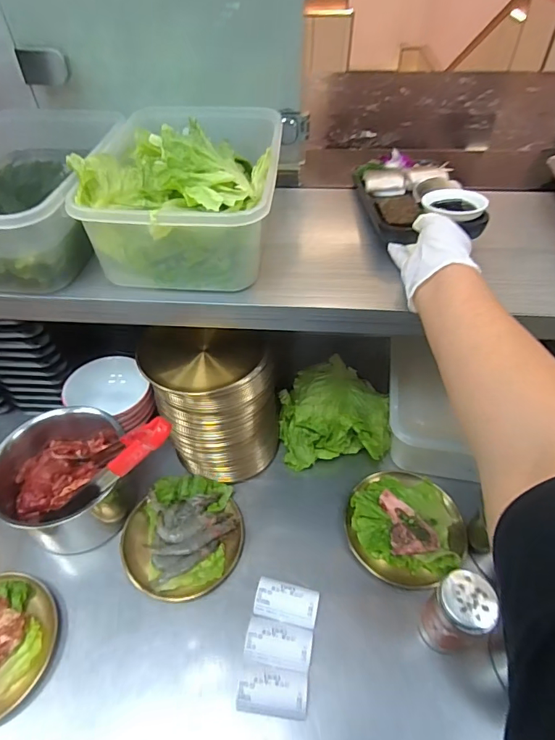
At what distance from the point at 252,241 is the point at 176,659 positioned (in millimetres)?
508

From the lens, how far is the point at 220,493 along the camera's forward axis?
2.232 ft

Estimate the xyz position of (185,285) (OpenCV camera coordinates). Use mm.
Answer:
(-108, -99, 524)

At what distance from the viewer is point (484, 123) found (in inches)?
34.94

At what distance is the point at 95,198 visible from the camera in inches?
18.51

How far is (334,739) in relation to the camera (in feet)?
1.65

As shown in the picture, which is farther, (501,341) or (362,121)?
(362,121)

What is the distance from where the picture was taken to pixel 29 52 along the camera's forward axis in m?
0.60

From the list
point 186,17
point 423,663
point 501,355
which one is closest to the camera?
point 501,355

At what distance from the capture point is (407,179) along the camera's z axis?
62.3 cm

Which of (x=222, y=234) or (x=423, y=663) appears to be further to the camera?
(x=423, y=663)

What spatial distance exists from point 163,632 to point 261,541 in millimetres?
166

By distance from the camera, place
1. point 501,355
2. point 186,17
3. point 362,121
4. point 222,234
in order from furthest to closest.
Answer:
point 362,121
point 186,17
point 222,234
point 501,355

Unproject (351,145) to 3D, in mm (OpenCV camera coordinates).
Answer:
(136, -413, 821)

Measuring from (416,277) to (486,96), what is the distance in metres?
0.83

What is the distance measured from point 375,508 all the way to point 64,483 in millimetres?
448

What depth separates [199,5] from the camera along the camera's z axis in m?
0.59

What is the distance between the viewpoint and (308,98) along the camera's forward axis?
3.264 feet

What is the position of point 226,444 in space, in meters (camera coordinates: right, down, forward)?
(-0.078, 0.113, 0.690)

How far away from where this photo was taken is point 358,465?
2.369 ft

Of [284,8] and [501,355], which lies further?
[284,8]

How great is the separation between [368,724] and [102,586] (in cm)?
36.6

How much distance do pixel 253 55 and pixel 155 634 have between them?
2.596ft
